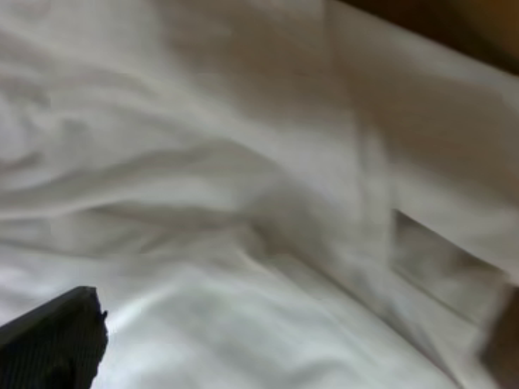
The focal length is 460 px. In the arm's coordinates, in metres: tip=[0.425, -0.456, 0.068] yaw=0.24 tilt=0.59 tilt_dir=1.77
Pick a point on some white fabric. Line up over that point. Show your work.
White fabric: pixel (167, 130)
Where the gripper would land: (312, 274)
Gap right in the picture ~ -0.054 m
Gap up in the picture ~ 0.051 m
Picture right, in the arm's axes = (cos(yaw), sin(yaw)) = (cos(0.24), sin(0.24)) = (0.971, 0.238)
Picture up, in the arm's axes = (-sin(yaw), cos(yaw)) = (-0.238, 0.971)
Move = gap right * picture right + gap up * picture up = -0.054 * (0.971, 0.238) + 0.051 * (-0.238, 0.971) = (-0.065, 0.037) m
Goal = tip + move = (0.425, -0.456) + (-0.065, 0.037) = (0.360, -0.419) m
Length of the move = sqrt((-0.065)**2 + 0.037**2) = 0.075 m
Lined up before moving (within 0.02 m)? 0.075 >= 0.02, so no
